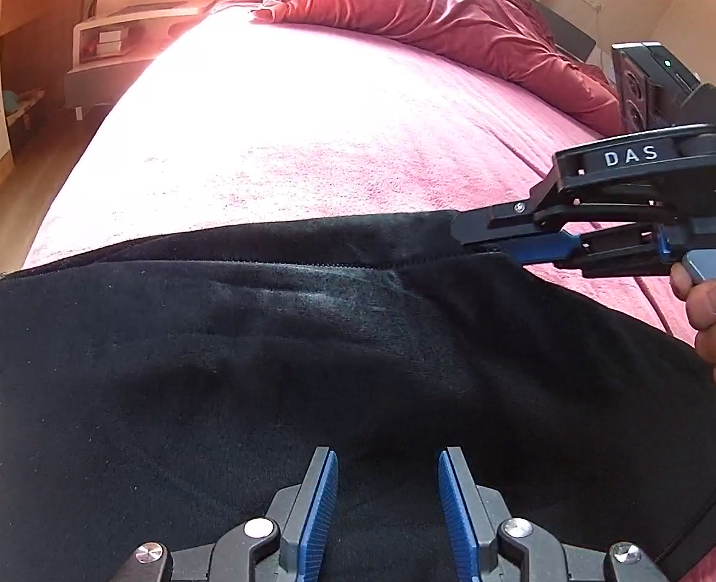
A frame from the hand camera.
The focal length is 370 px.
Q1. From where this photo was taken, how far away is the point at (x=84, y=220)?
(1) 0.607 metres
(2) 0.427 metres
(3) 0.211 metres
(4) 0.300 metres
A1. (3) 0.211 metres

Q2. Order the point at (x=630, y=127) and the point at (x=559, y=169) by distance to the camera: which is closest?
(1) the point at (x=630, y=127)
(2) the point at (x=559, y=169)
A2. (2) the point at (x=559, y=169)

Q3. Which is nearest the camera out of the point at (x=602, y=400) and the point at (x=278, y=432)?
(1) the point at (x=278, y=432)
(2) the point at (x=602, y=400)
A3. (1) the point at (x=278, y=432)

